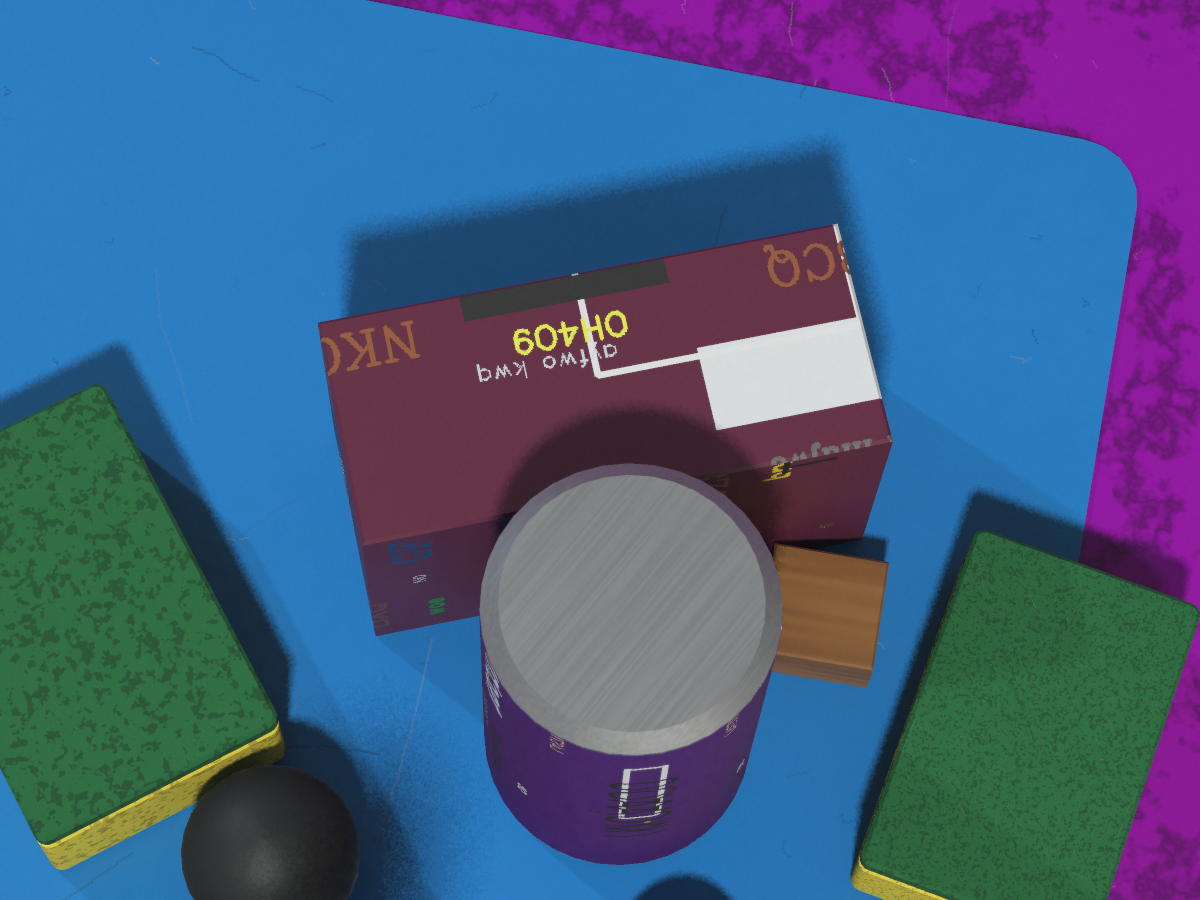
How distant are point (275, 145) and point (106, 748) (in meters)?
0.18

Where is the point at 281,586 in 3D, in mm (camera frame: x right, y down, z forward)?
(-81, 35, 870)

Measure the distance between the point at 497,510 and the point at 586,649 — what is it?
0.07 m

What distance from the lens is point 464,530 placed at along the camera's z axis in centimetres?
79.8

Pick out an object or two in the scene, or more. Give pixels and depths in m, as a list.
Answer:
- block (829, 614): 0.852 m
- sponge (1027, 732): 0.830 m

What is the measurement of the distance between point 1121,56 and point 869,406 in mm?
171

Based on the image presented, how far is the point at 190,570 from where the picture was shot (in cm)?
83.4

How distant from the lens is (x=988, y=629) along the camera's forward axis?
33.00 inches

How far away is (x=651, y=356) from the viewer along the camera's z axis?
808 mm

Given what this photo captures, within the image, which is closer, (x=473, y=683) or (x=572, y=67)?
(x=473, y=683)

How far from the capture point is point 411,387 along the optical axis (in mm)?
804

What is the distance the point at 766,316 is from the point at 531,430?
0.06 metres

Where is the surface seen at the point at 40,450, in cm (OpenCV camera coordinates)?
(-13.7, 0.0, 84.3)

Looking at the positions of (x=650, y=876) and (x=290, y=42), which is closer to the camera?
(x=650, y=876)

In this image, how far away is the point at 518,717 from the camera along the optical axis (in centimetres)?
74.9

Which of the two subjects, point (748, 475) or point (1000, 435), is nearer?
point (748, 475)

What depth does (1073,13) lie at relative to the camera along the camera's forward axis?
36.54 inches

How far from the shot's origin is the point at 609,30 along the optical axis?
0.92 meters
